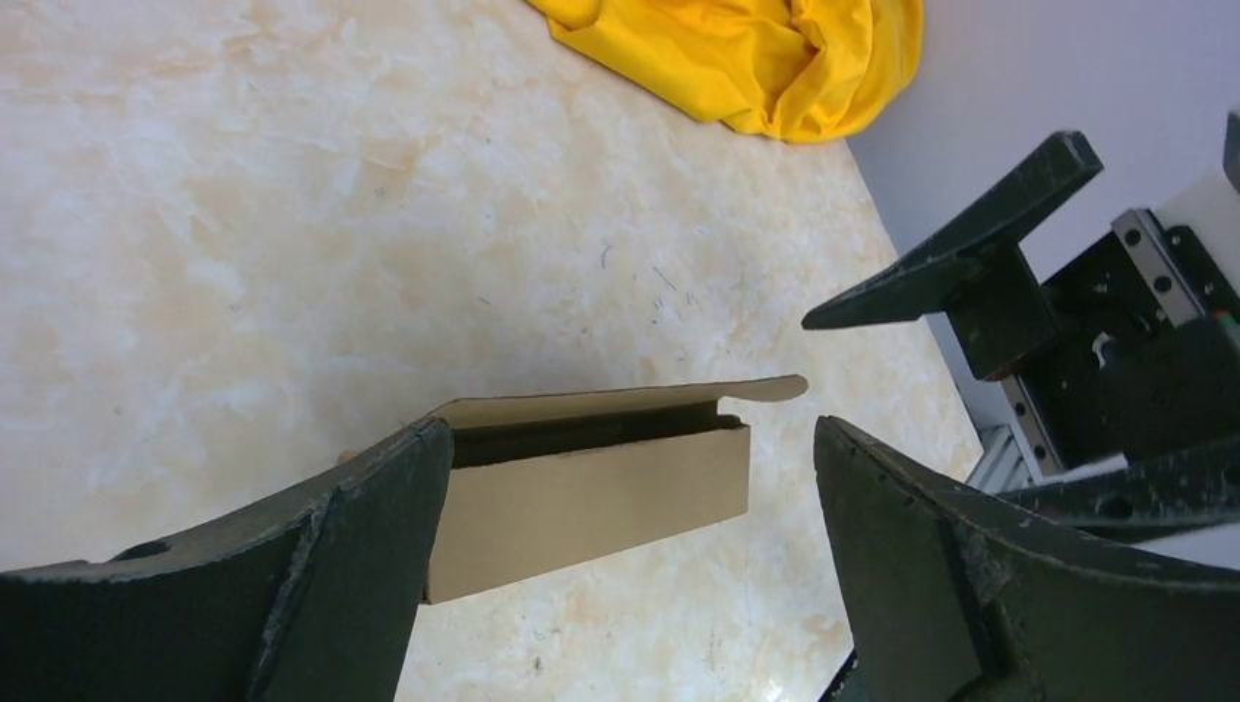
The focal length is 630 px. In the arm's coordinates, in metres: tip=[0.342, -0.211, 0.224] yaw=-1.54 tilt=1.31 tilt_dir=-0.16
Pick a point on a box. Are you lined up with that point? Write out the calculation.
Box: pixel (591, 471)
Where the gripper would land if lowered straight down: (463, 493)
Error right in the image: about 0.055 m
Error up in the image: about 0.014 m
Image right, in the arm's axes = (cos(yaw), sin(yaw)) = (cos(-1.54), sin(-1.54)) = (0.031, -1.000)
Image up, in the arm's axes = (-sin(yaw), cos(yaw)) = (1.000, 0.031)
Move = error right * image right + error up * image up = 0.055 * (0.031, -1.000) + 0.014 * (1.000, 0.031) = (0.016, -0.055) m
Goal = tip + move = (0.342, -0.211) + (0.016, -0.055) = (0.358, -0.266) m
Distance to move = sqrt(0.016^2 + (-0.055)^2) = 0.057 m
Lined up (within 0.02 m)? 0.057 >= 0.02, so no
